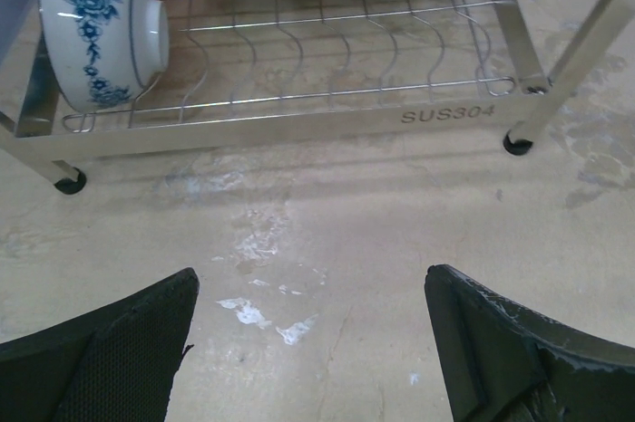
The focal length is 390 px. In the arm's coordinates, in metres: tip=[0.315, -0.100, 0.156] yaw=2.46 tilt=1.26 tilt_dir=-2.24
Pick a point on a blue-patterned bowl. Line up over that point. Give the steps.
Blue-patterned bowl: at (102, 46)
Spot straight below the gripper: (331, 326)
Gap right in the image ≈ -0.139 m
Gap up in the image ≈ 0.151 m
Image right, in the arm's axes = (cos(yaw), sin(yaw)) = (cos(2.46), sin(2.46)) = (-0.777, 0.630)
Image up, in the arm's axes = (-sin(yaw), cos(yaw)) = (-0.630, -0.777)
Move = gap right × image right + gap up × image up = -0.139 × (-0.777, 0.630) + 0.151 × (-0.630, -0.777) = (0.013, -0.205) m
Goal = tip + move = (0.315, -0.100) + (0.013, -0.205) = (0.328, -0.305) m
Distance to move = √(0.013² + (-0.205)²) = 0.205 m
Already lined up (within 0.02 m)? 0.205 ≥ 0.02, so no
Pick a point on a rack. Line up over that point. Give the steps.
Rack: at (311, 123)
Spot straight below the gripper: (331, 326)
Gap right in the image ≈ -0.013 m
Gap up in the image ≈ 0.124 m
Image right, in the arm's axes = (cos(yaw), sin(yaw)) = (cos(2.46), sin(2.46)) = (-0.777, 0.630)
Image up, in the arm's axes = (-sin(yaw), cos(yaw)) = (-0.630, -0.777)
Move = gap right × image right + gap up × image up = -0.013 × (-0.777, 0.630) + 0.124 × (-0.630, -0.777) = (-0.068, -0.105) m
Goal = tip + move = (0.315, -0.100) + (-0.068, -0.105) = (0.247, -0.205) m
Distance to move = √((-0.068)² + (-0.105)²) = 0.125 m
Already lined up (within 0.02 m)? 0.125 ≥ 0.02, so no
